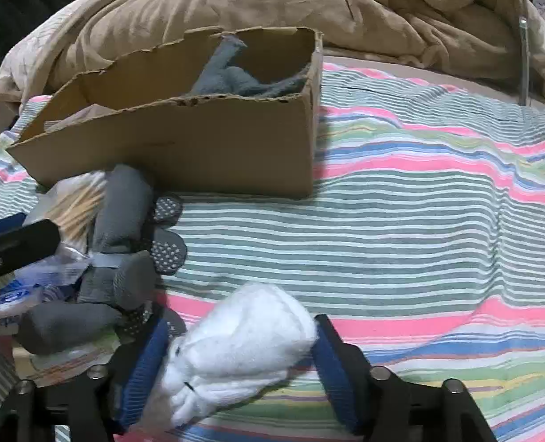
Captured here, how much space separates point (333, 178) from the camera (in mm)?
157

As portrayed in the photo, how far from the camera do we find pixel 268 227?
0.471ft

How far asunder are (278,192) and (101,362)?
13.5 centimetres

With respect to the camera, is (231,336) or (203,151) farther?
(203,151)

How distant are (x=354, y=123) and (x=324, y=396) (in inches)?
7.14

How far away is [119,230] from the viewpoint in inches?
4.86

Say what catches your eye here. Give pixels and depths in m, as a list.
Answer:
- striped blanket (442, 232): 0.127 m
- cardboard box (197, 134): 0.124 m
- rolled white sock (242, 347): 0.087 m

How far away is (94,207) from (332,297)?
0.14 meters

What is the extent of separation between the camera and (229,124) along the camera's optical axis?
0.382 ft

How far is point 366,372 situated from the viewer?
7.4 cm

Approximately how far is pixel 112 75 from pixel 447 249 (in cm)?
31.5

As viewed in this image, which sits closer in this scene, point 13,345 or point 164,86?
point 13,345

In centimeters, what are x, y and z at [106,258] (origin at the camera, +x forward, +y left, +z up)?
(11.7, 8.2, -1.8)

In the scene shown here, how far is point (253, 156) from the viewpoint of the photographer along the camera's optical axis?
0.13m

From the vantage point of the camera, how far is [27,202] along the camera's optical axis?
189 millimetres

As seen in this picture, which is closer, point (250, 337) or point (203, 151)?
point (250, 337)

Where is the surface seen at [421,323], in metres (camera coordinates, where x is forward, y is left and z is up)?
(0.105, -0.069, -0.044)

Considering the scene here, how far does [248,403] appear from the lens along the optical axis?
9.3 cm
